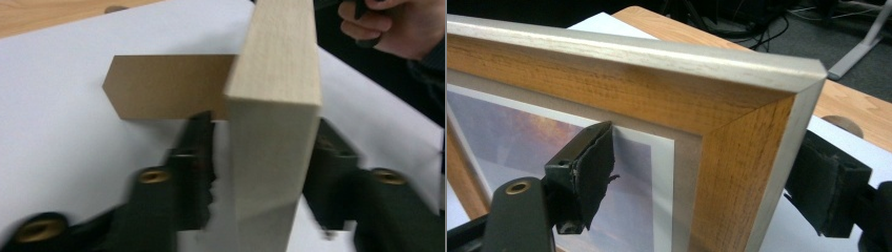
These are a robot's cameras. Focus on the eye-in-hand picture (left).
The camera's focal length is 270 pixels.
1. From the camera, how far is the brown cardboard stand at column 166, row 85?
0.234 metres.
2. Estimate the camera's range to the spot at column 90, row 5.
0.404 metres.
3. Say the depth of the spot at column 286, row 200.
0.079 metres.
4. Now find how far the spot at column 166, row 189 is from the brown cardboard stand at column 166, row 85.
0.178 metres.
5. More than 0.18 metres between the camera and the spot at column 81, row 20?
Yes.
